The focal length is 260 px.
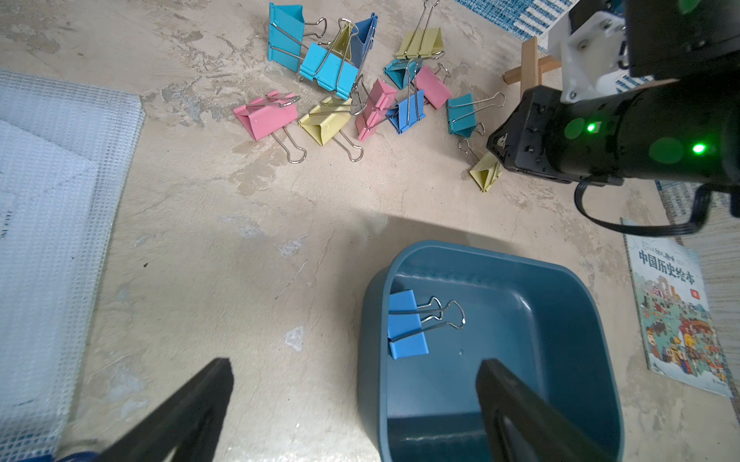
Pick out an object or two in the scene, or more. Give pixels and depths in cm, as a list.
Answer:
- yellow binder clip (486, 174): 33.9 cm

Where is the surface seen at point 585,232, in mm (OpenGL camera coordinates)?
(351, -13, -399)

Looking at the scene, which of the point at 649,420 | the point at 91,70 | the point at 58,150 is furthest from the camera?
the point at 649,420

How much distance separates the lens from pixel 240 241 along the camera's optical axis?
21.0 centimetres

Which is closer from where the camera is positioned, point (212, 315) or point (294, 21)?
point (212, 315)

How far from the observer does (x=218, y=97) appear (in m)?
0.238

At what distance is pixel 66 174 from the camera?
0.583 feet

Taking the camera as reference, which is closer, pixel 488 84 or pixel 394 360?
pixel 394 360

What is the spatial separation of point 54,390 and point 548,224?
1.663ft

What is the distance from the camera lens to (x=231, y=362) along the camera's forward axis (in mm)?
186

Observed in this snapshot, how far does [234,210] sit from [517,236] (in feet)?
1.097

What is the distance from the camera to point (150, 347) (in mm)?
171

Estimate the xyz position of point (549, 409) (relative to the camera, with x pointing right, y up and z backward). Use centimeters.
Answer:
(5.0, -4.6, -6.8)

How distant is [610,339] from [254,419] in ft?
1.478

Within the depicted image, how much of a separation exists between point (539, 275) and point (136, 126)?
0.381 meters

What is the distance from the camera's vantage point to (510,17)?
0.498m

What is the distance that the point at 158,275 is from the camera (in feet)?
0.602

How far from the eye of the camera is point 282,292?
212 mm
